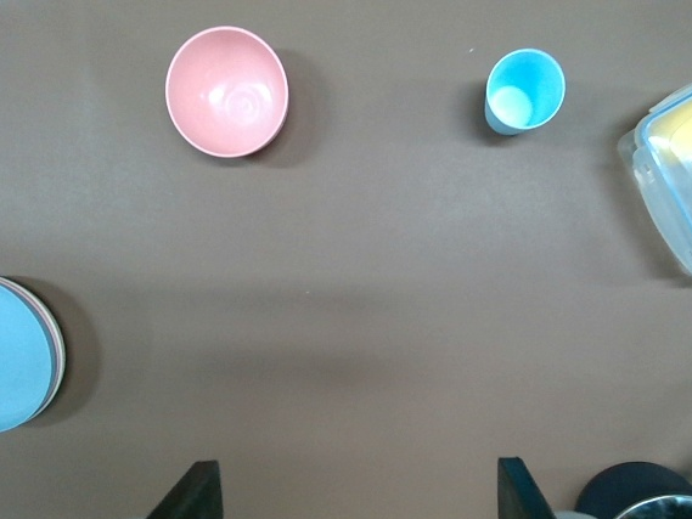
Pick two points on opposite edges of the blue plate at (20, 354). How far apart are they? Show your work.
Real size ≈ 15.4 cm
Opposite edges: (33, 294), (33, 417)
Apparent size = 417 - 294 = 123 px
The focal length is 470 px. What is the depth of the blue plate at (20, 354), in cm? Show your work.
Distance from the camera = focal length · real size / apparent size = 470 · 15.4 / 123 = 58.8 cm
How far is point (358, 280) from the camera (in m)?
0.579
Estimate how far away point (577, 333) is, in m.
0.574
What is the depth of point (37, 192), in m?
0.585
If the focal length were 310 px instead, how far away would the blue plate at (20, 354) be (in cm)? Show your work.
Distance from the camera = focal length · real size / apparent size = 310 · 15.4 / 123 = 38.8 cm
